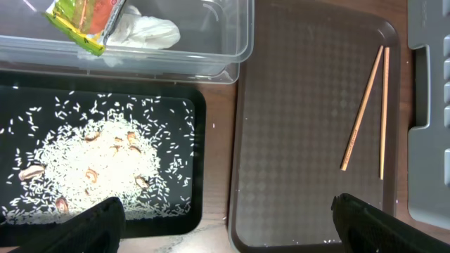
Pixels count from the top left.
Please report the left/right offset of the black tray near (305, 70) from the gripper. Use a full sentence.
Compared with the fingertips, the black tray near (305, 70) sits off to the side by 13 centimetres right.
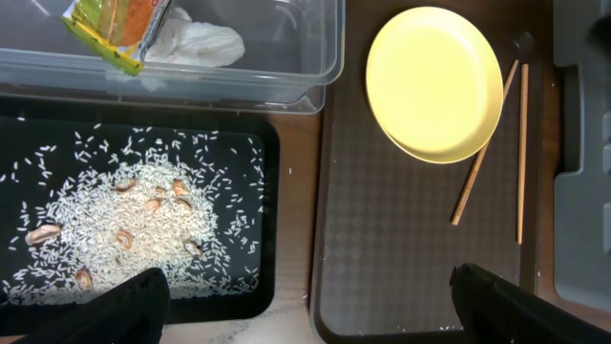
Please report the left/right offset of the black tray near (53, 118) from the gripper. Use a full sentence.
Compared with the fingertips, the black tray near (53, 118) sits off to the side by 23 centimetres left.
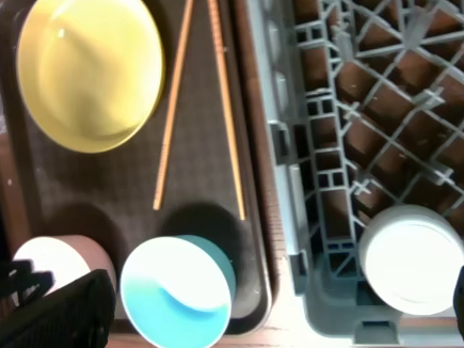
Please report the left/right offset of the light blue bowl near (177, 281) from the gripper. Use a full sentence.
Compared with the fingertips, the light blue bowl near (177, 281) sits off to the side by 11 centimetres left.
